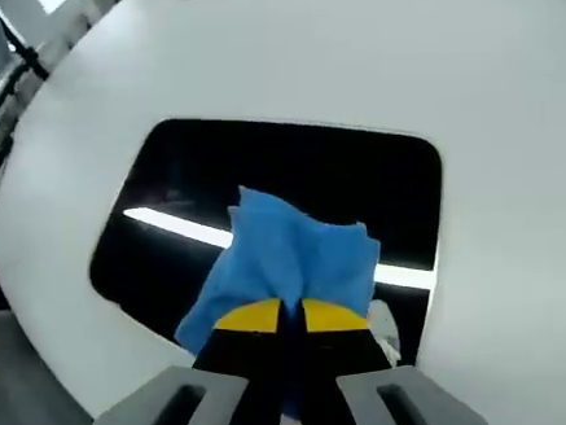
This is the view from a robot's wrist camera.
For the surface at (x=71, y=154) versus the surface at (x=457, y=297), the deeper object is the surface at (x=71, y=154).
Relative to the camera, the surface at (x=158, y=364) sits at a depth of 14 cm.
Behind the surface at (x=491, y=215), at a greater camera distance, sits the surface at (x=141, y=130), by 10 cm.
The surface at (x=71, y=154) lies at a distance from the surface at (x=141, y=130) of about 13 cm.
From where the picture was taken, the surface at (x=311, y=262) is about 12 cm away.
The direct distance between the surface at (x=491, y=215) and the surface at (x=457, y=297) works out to 5 cm.
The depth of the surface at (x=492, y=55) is 16 cm.
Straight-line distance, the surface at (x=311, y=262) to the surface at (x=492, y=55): 25 cm.
